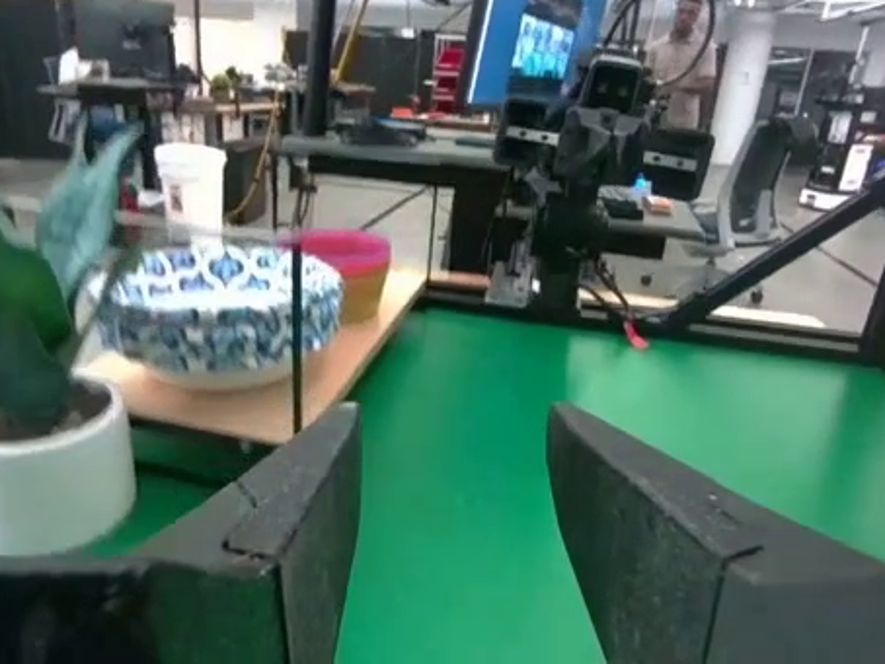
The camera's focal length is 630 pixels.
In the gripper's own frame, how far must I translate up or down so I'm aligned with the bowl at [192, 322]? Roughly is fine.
Down 8 cm.
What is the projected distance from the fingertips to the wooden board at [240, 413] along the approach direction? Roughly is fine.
28 cm.
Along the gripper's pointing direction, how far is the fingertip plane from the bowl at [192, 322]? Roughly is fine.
27 cm.
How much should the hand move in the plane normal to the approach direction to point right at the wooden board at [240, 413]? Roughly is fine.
Left 12 cm, down 15 cm.
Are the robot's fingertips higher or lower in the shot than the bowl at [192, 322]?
Lower.
